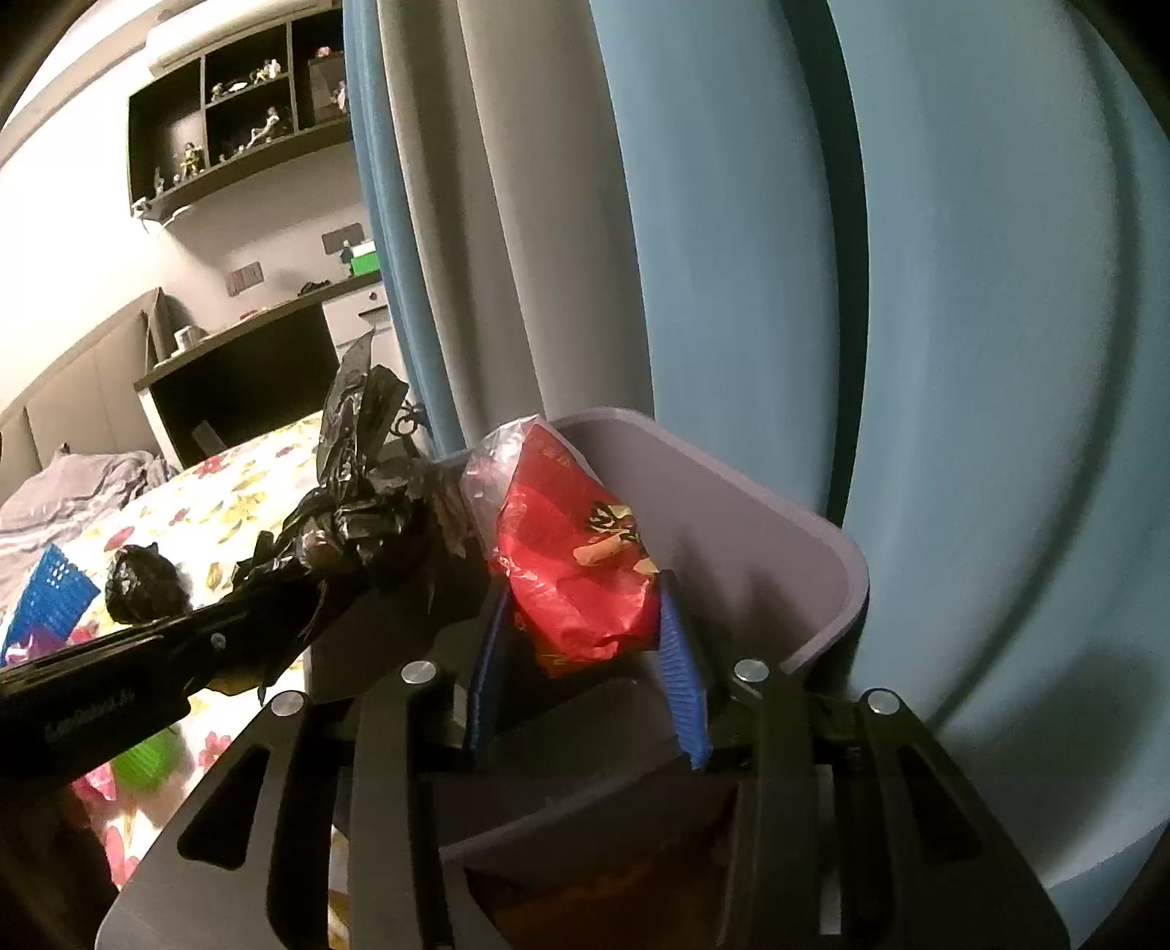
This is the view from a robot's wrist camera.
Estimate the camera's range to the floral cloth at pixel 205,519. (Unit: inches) 14.2 inches
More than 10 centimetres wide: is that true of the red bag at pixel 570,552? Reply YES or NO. NO
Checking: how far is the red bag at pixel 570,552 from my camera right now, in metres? 0.116 metres
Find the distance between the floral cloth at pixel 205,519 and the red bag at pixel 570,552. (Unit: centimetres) 47.3 centimetres
